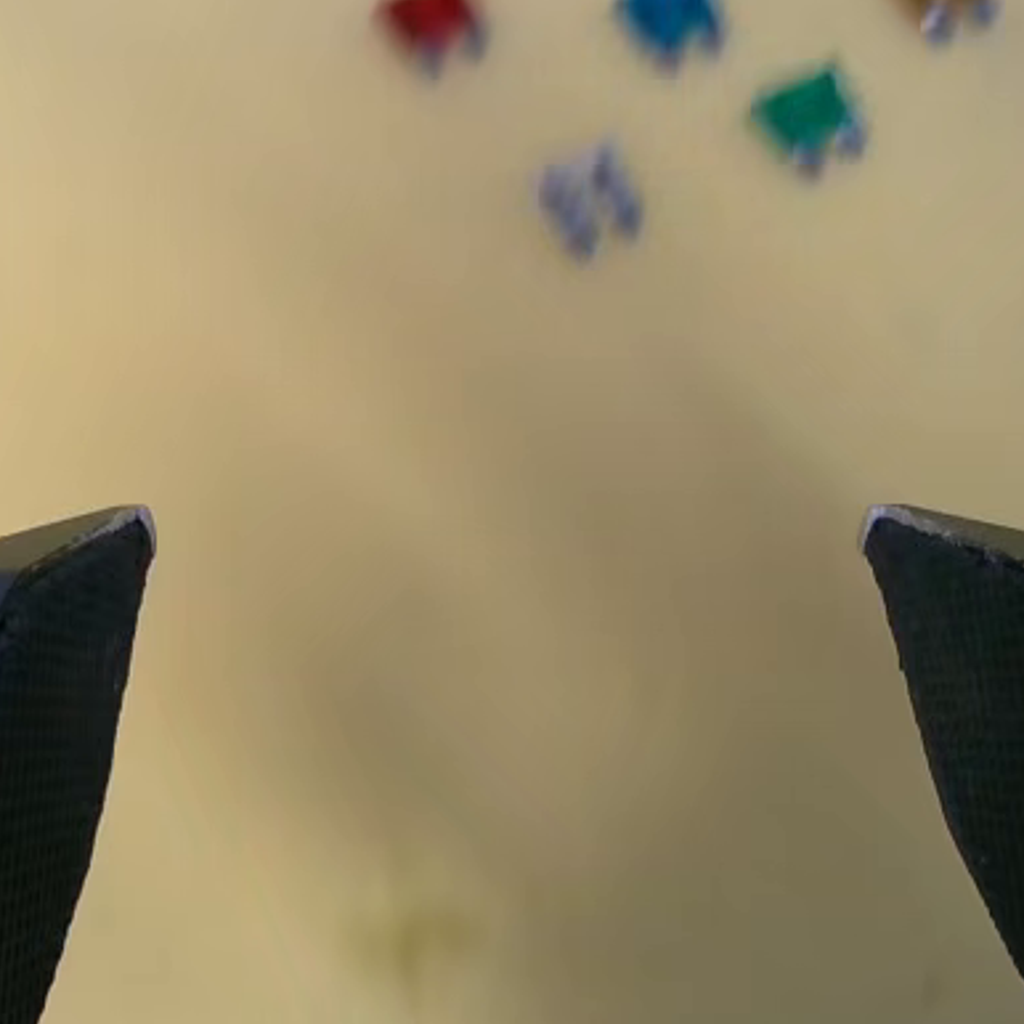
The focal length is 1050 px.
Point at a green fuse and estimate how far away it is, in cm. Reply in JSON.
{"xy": [810, 118], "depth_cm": 20.0}
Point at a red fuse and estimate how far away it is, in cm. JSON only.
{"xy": [431, 17], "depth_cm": 21.0}
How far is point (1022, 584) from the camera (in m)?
0.078
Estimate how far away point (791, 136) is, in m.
0.199
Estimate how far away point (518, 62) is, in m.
0.208
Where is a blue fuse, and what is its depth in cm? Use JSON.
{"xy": [672, 11], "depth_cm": 20.8}
